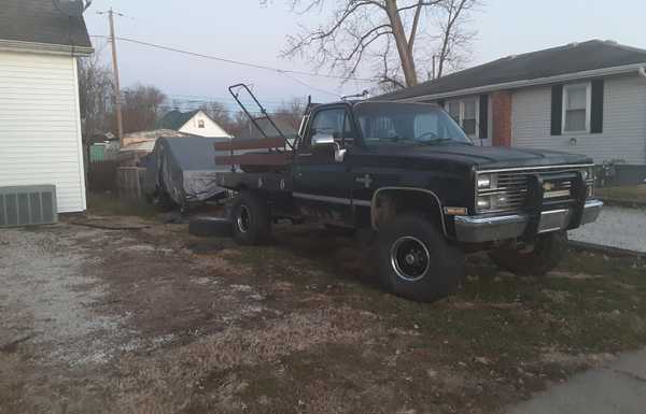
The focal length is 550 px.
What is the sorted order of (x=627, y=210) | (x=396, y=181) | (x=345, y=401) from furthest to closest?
(x=627, y=210) → (x=396, y=181) → (x=345, y=401)

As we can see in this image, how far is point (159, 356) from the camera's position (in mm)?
4160

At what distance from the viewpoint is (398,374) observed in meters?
3.85

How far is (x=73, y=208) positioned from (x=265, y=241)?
19.9 ft

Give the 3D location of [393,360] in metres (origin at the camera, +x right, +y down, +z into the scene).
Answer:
(0.52, 1.14, 4.08)

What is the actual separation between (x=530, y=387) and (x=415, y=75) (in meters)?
25.8

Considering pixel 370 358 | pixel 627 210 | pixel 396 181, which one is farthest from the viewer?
pixel 627 210

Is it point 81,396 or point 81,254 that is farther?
point 81,254

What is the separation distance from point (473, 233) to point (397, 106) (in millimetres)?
2353

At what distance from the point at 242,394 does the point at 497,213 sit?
2822mm

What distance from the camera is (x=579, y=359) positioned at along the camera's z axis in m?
4.17

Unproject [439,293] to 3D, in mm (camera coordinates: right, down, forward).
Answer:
(1105, 815, 5203)

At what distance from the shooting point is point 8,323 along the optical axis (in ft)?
16.6

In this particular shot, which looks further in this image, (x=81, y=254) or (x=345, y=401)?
(x=81, y=254)

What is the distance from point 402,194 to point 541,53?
15.2 m

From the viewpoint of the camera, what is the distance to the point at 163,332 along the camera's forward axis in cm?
468

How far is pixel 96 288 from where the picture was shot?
6188 mm

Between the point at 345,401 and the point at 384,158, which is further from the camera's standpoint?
the point at 384,158

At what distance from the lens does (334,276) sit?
6594 millimetres

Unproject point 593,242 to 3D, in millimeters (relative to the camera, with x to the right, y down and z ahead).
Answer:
(3917, 514, 7957)

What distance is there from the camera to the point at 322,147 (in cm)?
660

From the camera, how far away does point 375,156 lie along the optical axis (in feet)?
19.2

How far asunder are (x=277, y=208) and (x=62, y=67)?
697cm
